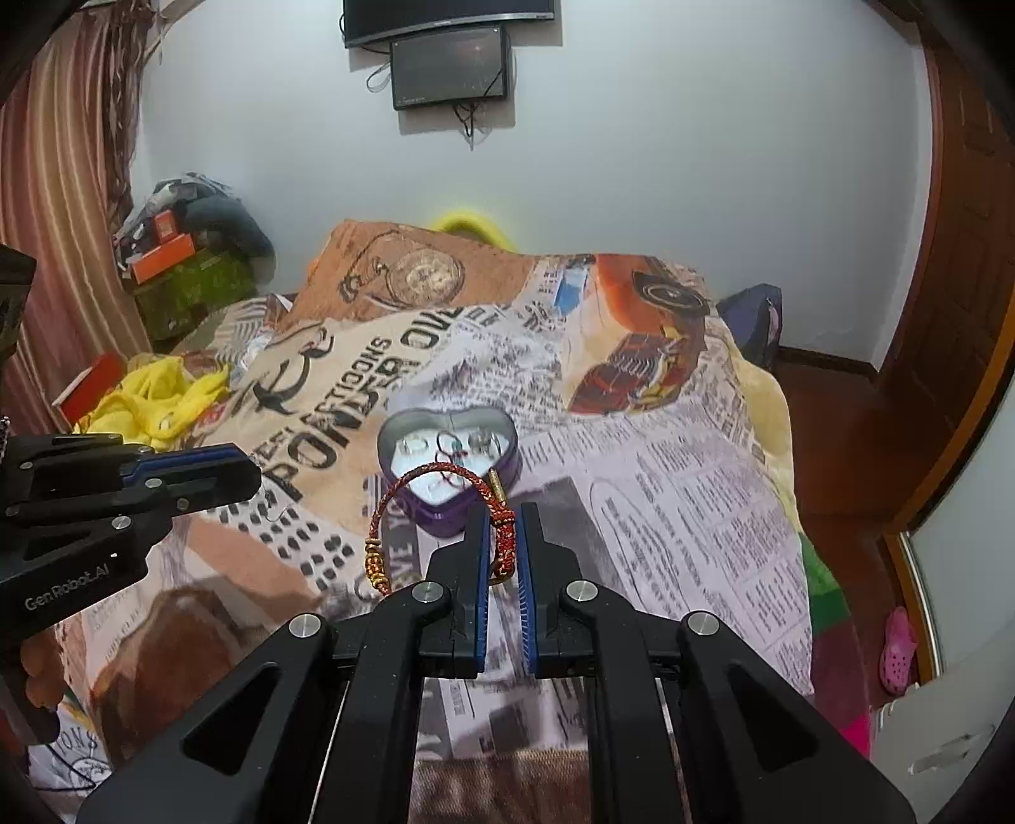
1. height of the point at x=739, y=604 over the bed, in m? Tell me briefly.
It's 0.000 metres up.
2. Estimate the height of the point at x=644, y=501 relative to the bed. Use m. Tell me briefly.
It's 0.000 metres up.
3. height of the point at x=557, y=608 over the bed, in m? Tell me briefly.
It's 0.123 metres up.
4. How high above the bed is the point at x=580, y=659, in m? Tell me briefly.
Its height is 0.125 metres.
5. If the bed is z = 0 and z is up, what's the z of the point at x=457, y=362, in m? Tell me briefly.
Its height is 0.015 metres.
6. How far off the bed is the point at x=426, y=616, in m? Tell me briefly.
Its height is 0.126 metres.
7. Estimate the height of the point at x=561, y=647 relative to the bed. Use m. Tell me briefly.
Its height is 0.126 metres.
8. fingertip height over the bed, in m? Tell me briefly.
I'd estimate 0.092 metres.
